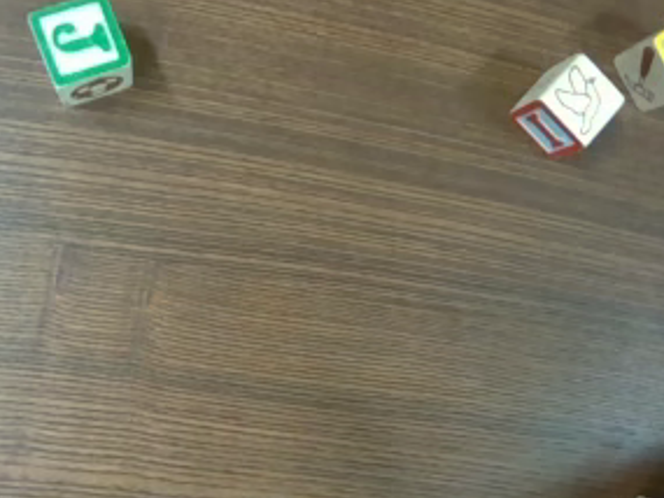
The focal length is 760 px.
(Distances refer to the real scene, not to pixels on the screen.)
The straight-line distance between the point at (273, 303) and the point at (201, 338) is 1.3 inches.
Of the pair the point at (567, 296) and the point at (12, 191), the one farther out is the point at (567, 296).
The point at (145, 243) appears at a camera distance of 12.0 inches.
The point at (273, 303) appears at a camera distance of 12.4 inches.
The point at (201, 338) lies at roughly 12.1 inches from the camera.
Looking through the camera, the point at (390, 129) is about 13.1 inches away.
